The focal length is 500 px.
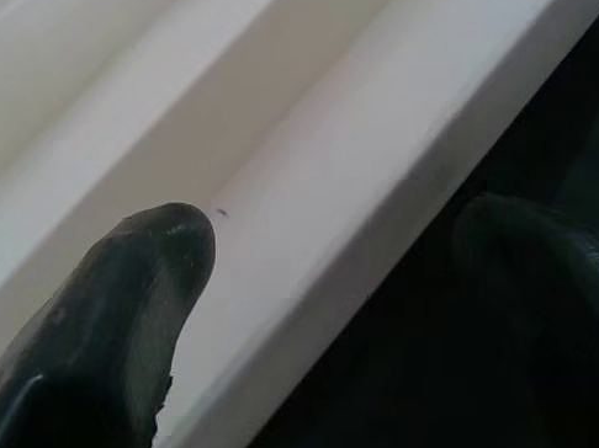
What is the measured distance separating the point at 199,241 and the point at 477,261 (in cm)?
5.3

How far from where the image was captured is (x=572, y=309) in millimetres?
69

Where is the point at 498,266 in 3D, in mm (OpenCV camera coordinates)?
(35, 7, 90)

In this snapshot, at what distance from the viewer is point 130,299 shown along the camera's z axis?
0.211 feet

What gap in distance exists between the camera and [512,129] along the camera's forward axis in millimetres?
140

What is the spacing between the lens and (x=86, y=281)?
6.3 cm

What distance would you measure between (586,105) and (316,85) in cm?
8.4

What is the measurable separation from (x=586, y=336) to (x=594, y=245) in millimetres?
13

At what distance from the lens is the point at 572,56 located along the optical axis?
147mm

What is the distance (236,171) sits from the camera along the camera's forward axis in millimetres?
166

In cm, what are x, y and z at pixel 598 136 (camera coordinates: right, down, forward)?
(8.2, -2.4, 13.7)

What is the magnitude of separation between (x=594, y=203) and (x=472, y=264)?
0.06m

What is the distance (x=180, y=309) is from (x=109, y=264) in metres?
0.02

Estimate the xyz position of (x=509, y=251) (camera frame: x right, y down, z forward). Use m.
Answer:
(0.035, 0.005, 0.084)

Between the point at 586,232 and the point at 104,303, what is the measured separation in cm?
6.7

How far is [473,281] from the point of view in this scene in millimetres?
99

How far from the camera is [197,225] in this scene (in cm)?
9.4

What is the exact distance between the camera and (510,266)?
0.278 ft
